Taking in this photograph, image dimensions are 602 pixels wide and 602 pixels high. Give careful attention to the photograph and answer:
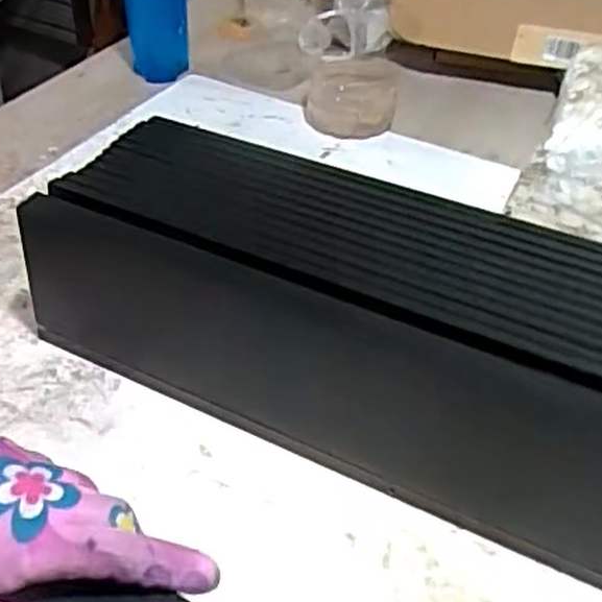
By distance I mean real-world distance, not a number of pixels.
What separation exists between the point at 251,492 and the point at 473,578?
154 millimetres

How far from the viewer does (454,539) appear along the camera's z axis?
1.856ft

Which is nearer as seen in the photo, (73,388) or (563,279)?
(563,279)

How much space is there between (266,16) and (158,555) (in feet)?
3.50

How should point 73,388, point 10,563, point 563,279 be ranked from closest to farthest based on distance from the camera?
point 10,563 < point 563,279 < point 73,388

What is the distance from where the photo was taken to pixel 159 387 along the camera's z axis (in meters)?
0.66

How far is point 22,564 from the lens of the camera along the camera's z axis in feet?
1.09

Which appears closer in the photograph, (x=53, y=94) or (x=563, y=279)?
(x=563, y=279)

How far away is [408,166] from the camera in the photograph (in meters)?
0.98

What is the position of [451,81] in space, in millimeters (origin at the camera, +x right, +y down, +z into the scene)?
(212, -310, 1178)

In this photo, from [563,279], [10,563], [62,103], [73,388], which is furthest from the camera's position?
[62,103]

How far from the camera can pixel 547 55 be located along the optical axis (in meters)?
1.04

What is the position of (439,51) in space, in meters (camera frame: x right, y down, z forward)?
(0.192, -0.347, 1.153)

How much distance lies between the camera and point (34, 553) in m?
0.33

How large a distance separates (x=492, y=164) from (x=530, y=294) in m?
0.44

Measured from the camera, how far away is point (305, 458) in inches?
24.13

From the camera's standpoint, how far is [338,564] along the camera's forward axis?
550 mm

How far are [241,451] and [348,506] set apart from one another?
0.291 feet

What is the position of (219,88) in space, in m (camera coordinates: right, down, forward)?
(-0.113, -0.297, 1.136)

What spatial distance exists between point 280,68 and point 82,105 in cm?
29.6

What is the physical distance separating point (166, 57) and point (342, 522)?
85.4 centimetres

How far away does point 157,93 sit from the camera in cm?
111.5

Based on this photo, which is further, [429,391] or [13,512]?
[429,391]
